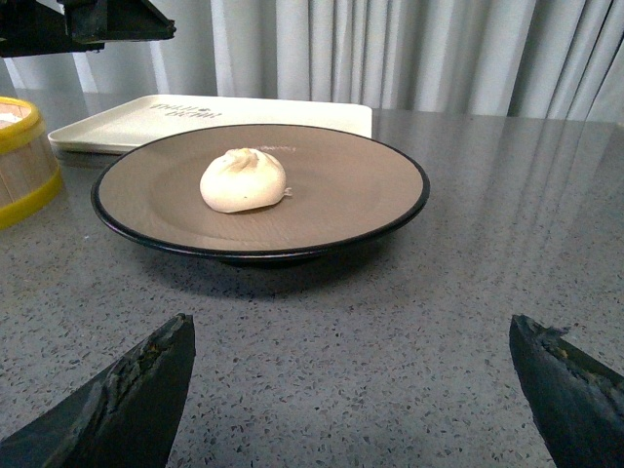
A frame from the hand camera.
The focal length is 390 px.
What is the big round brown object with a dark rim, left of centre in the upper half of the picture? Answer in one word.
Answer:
Plate
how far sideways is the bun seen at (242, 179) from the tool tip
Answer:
5.4cm left
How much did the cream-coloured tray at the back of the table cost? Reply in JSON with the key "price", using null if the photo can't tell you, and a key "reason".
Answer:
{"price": null, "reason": "The photo doesn't show what the tray cost."}
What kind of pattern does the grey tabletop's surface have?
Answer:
Fine dark speckles
